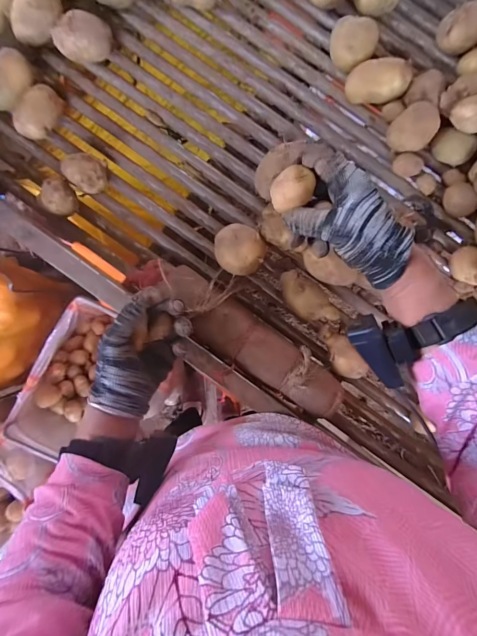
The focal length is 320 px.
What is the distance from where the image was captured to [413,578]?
0.15 m

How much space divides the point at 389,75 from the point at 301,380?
42.8cm

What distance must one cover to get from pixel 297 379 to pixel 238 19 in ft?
1.75

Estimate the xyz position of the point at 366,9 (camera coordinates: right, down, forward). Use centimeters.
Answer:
(18.4, -44.3, 46.4)

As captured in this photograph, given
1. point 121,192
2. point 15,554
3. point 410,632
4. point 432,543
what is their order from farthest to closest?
1. point 121,192
2. point 15,554
3. point 432,543
4. point 410,632

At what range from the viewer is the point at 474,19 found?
17.31 inches

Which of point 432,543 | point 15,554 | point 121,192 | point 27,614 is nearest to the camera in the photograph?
point 432,543

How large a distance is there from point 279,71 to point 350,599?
1.973ft

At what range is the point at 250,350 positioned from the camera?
40.4 centimetres

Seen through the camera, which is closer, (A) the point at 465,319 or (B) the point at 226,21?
(A) the point at 465,319

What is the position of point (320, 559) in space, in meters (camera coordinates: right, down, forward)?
(0.040, 0.119, 0.159)

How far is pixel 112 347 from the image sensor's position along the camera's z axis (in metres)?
0.33

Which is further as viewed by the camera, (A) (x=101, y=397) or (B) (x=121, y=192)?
(B) (x=121, y=192)

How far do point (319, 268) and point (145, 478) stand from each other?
31.6 cm

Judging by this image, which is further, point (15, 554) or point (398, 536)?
point (15, 554)

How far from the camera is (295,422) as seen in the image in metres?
0.38

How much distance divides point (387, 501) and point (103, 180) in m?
0.47

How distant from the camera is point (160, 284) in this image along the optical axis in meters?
0.42

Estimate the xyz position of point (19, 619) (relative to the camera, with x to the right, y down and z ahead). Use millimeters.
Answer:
(-151, 208, 223)

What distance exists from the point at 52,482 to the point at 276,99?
0.56 m

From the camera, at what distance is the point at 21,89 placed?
430mm

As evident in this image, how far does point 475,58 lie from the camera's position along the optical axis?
0.47 metres

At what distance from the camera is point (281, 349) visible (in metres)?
0.41
